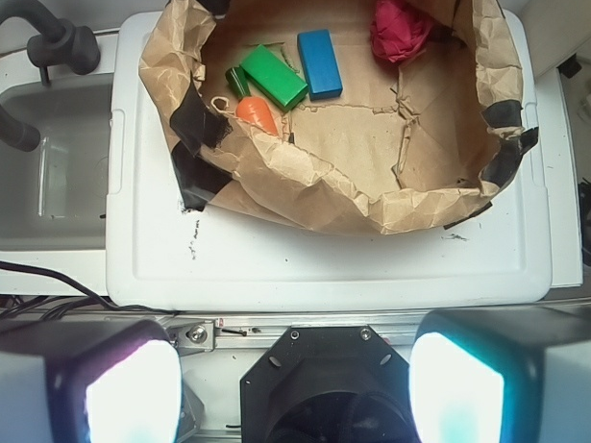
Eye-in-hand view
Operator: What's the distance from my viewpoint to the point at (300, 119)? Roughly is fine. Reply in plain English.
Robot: 295 mm from the camera.
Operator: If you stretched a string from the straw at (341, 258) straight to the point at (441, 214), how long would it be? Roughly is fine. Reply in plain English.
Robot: I don't see any straw in this image.
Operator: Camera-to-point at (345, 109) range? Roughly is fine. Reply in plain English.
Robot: 297 mm or so.
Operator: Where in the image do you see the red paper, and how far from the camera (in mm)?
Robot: (398, 28), 253 mm
